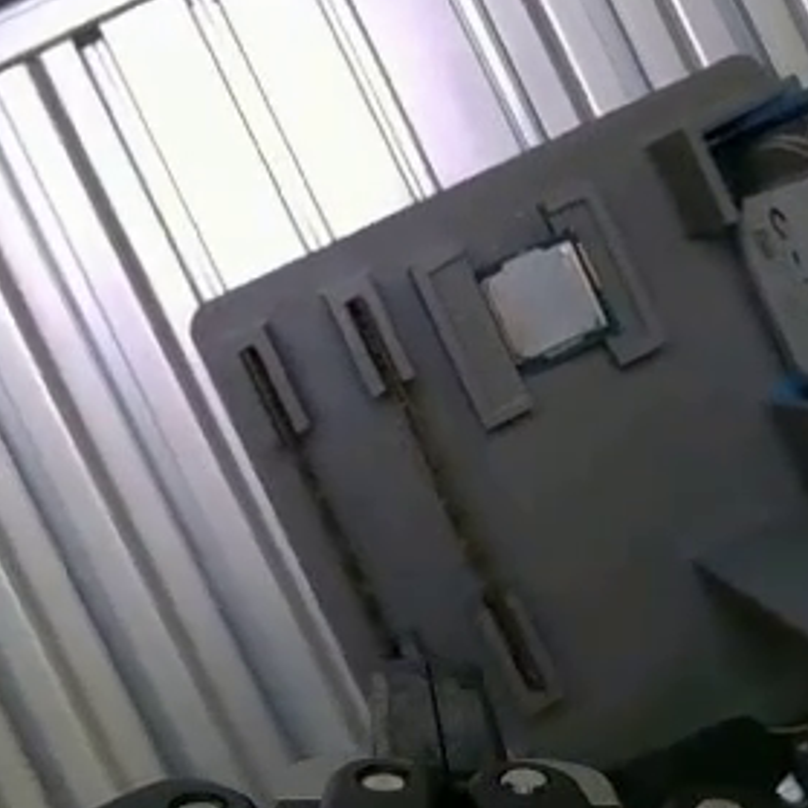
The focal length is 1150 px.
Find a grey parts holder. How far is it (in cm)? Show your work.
Location: (502, 401)
Edges: (317, 592), (782, 372)
Span in pixels = sqrt((782 - 317)^2 + (592 - 372)^2) = 514 px
Actual span ≈ 16.8 cm
Depth = focal length * actual span / span in pixels = 1150 * 16.8 / 514 = 37.6 cm
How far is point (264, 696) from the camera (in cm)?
38.0
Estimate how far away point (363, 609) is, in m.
0.371
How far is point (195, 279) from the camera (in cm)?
37.9
